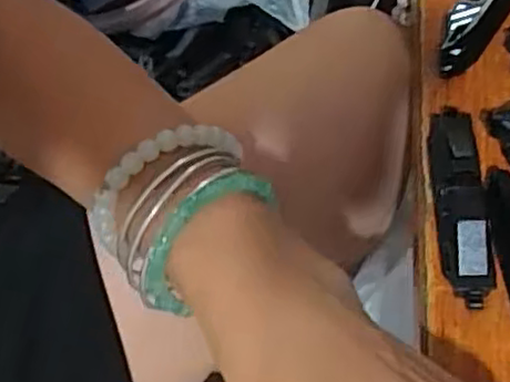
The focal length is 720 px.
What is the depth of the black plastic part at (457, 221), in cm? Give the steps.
Opposite edges: (446, 108), (474, 309)
Physical span ≈ 7.7 cm
Apparent span = sqrt((474 - 446)^2 + (309 - 108)^2) = 203 px
Depth = focal length * physical span / apparent span = 720 * 7.7 / 203 = 27.3 cm
